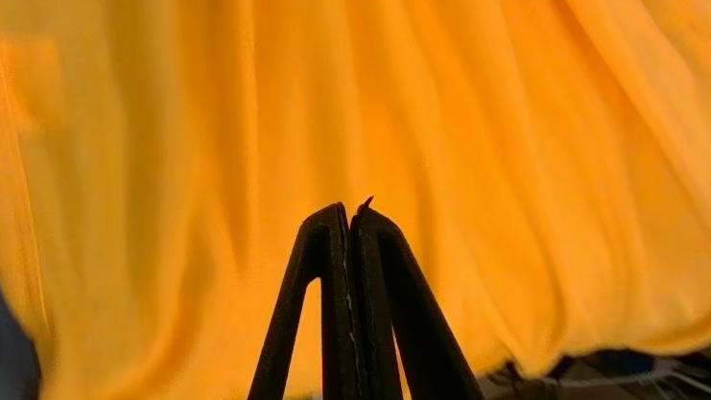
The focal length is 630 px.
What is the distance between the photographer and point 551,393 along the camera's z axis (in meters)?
1.545

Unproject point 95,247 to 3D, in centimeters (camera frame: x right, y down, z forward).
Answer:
(-8.1, 1.5, 18.9)

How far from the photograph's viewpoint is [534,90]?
0.279 metres

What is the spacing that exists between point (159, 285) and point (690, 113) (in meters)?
0.274

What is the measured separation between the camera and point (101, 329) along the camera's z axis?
0.659 feet

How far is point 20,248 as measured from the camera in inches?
6.94

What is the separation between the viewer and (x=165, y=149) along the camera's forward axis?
190mm

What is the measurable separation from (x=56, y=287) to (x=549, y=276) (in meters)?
0.240

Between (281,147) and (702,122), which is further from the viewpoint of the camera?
(702,122)

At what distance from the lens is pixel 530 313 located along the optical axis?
0.338m

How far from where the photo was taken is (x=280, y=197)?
221 mm

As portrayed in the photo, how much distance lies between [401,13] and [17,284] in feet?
0.501

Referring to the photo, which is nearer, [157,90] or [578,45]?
[157,90]

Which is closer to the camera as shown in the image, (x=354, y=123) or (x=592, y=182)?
(x=354, y=123)

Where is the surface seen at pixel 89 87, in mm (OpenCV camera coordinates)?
(-74, -31, 172)

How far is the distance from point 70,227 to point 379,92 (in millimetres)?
115

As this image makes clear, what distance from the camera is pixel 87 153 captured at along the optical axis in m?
0.178

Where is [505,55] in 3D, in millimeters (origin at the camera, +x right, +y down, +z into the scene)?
(56, -54, 249)

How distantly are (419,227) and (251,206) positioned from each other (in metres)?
0.084

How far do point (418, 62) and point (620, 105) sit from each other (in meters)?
0.126

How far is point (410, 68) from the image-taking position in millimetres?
229
